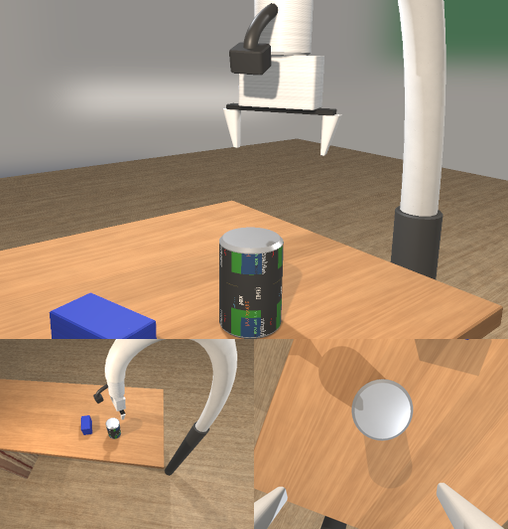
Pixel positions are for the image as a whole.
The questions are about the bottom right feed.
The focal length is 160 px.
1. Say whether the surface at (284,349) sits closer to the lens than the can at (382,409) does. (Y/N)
N
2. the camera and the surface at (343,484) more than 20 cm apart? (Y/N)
Y
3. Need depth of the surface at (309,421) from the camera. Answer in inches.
11.7 in
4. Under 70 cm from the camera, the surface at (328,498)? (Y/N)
Y
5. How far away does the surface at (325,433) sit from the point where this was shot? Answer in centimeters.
30.6 cm
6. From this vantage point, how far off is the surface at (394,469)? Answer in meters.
0.337 m
